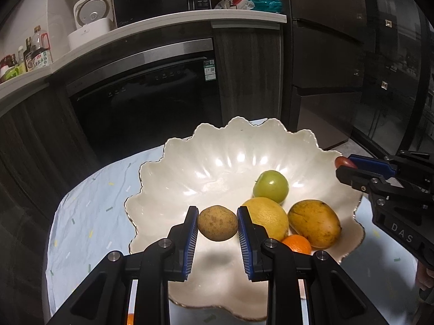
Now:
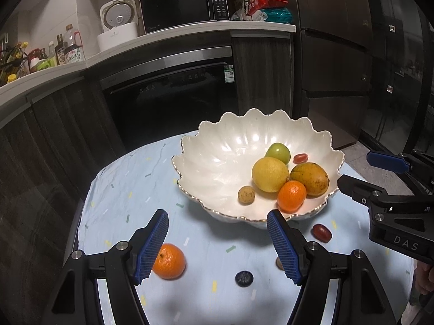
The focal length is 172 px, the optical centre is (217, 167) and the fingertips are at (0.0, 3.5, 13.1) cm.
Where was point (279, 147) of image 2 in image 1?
[273, 179]
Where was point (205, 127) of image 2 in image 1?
[173, 148]
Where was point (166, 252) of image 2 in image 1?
out of view
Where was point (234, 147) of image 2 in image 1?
[213, 172]
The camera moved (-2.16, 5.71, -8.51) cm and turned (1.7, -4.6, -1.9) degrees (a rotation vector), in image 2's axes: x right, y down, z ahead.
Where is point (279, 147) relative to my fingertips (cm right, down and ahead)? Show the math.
Same point in image 1: (273, 179)
Lens distortion: small
Corrected for the turn = (273, 179) rotated by (-1.7, 4.6, 1.9) degrees = (288, 187)
Shift in y = 187 − 147 = 40 px
Pixels from centre = 187 − 167 = 20 px
Depth = (focal length × move down − pixels from centre × move ahead) ÷ shift = (172 × 5.71 − 20 × (-8.51)) ÷ 40 = (982.12 − (-170.2)) ÷ 40 = 1152.32 ÷ 40 = 28.8 cm
Right of the camera ≈ 10.8 cm
Down from the camera ≈ -3.4 cm
From the fingertips = (right, down, depth) − fingertips = (10.8, -3.4, 28.8) − (0.0, 3.5, 13.1) = (10.8, -6.9, 15.7) cm
Is that point where the fingertips would close? no
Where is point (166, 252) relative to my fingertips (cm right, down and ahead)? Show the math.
Same point in image 1: out of view, so can't triangulate
Estimated depth ≈ 18.3 cm
Right of the camera ≈ -6.2 cm
Down from the camera ≈ 10.3 cm
From the fingertips = (right, down, depth) − fingertips = (-6.2, 10.3, 18.3) − (0.0, 3.5, 13.1) = (-6.2, 6.8, 5.2) cm
Is that point where the fingertips would close? no
